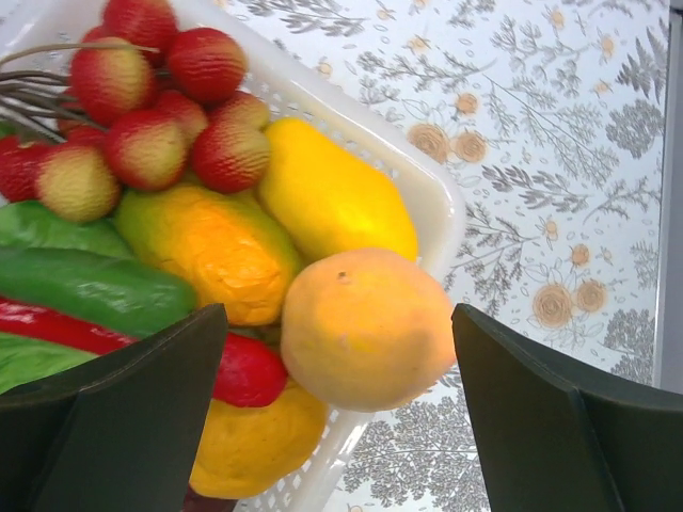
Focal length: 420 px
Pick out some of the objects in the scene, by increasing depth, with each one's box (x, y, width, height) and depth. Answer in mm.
1. green cucumber: [0, 247, 196, 91]; 169 mm
2. red chili pepper: [0, 297, 288, 110]; 185 mm
3. orange green mango: [114, 181, 189, 145]; 192 mm
4. green cucumber: [0, 201, 133, 57]; 199 mm
5. red lychee bunch: [0, 0, 270, 222]; 205 mm
6. green cucumber: [0, 333, 96, 61]; 212 mm
7. yellow lemon: [257, 118, 161, 143]; 222 mm
8. white plastic basket: [0, 0, 465, 512]; 248 mm

